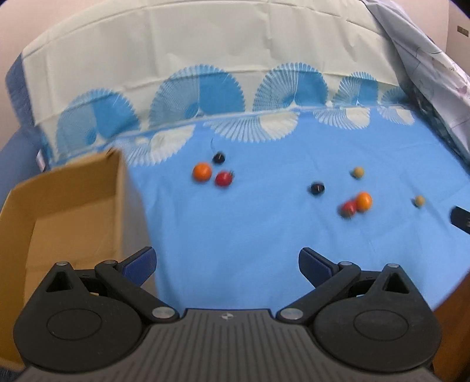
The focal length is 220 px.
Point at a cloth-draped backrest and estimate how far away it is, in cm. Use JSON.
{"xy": [205, 58], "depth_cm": 48.6}
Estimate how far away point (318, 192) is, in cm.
39.6
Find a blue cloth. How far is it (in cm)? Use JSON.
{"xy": [249, 228], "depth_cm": 36.2}
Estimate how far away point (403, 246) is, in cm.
30.2
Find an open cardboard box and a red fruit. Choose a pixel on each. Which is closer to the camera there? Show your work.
Open cardboard box: at (67, 211), depth ≈ 36.2 cm
Red fruit: at (224, 178), depth ≈ 41.7 cm
Depths: 36.2 < 41.7
Closer: open cardboard box
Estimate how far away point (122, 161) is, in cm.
30.7
